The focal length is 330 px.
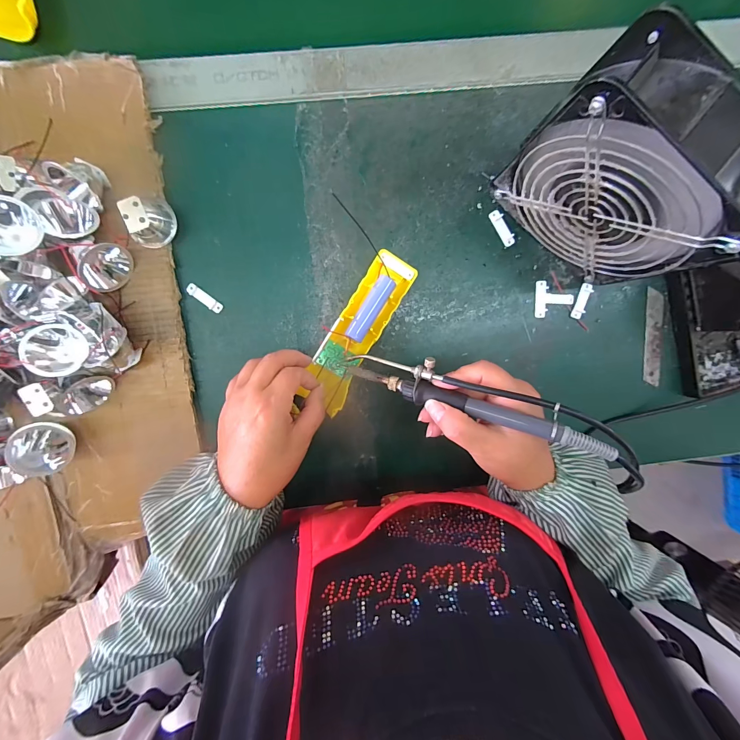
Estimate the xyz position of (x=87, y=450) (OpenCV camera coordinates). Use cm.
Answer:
(-28.2, 8.0, 32.5)

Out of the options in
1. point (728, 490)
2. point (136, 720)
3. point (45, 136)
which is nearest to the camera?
point (136, 720)

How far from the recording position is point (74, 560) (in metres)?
0.332

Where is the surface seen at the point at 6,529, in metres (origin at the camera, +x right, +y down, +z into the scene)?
(-0.354, 0.154, 0.316)

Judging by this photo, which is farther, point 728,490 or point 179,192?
point 728,490

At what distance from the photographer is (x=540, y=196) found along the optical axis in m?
0.275

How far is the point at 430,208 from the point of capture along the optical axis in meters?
0.321

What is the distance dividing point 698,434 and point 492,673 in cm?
47.5

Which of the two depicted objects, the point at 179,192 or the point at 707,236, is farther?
the point at 179,192

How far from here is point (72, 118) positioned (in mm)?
284

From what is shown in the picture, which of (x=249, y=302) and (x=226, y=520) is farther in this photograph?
(x=249, y=302)

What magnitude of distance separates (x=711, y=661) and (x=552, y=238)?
0.326 metres

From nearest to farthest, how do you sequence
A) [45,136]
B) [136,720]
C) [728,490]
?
[136,720]
[45,136]
[728,490]

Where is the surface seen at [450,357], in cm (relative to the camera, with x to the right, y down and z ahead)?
(8.4, -1.4, 34.3)

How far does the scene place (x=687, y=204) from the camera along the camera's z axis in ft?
0.659

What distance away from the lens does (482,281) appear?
0.335 m

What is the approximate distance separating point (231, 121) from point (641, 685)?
0.503 meters

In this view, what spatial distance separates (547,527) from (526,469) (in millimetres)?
60

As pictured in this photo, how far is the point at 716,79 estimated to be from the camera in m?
0.183

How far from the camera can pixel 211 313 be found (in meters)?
0.319

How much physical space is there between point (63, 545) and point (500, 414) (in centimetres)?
43.4

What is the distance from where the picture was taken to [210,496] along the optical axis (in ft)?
0.809

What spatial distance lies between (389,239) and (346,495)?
26.6 cm
